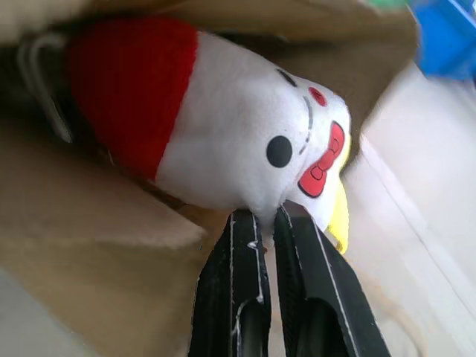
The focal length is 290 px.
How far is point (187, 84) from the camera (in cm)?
8.4
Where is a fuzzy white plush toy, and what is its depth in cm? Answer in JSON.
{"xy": [223, 141], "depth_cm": 8.1}
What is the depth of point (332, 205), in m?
0.118
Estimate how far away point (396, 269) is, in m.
0.202
